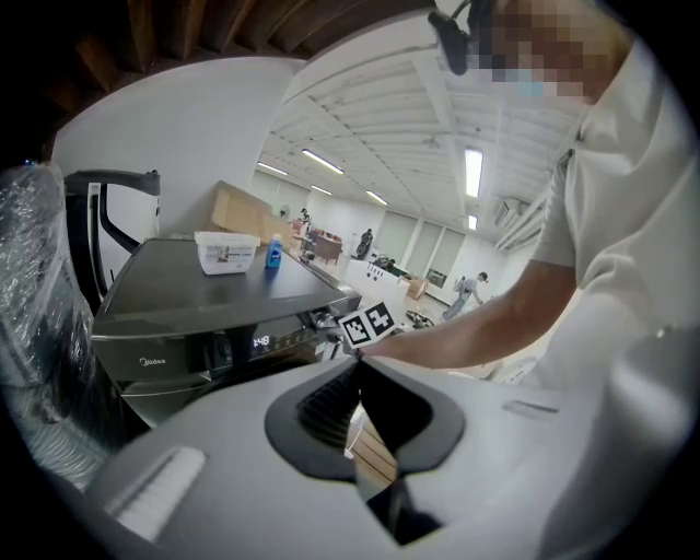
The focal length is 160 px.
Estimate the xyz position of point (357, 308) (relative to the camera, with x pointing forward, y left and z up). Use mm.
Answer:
(1375, -29, -268)

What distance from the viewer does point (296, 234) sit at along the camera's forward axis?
195.15 inches

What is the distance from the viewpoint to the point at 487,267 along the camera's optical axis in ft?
12.653

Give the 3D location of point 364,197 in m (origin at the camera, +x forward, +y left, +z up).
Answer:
(4.846, -0.346, 2.503)

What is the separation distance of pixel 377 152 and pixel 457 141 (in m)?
1.699

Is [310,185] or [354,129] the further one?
[310,185]

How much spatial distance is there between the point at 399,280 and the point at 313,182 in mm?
4069

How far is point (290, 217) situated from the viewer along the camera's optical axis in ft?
16.637

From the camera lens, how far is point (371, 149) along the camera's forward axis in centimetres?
264.2

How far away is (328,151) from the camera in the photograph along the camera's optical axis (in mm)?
3250

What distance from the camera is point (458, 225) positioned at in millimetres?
4253

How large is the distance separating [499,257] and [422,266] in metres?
2.247

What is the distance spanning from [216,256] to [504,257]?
561.6 centimetres

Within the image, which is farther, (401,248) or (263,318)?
(401,248)

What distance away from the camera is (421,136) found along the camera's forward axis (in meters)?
1.753

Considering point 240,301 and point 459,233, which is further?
point 459,233

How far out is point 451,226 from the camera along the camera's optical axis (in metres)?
4.374
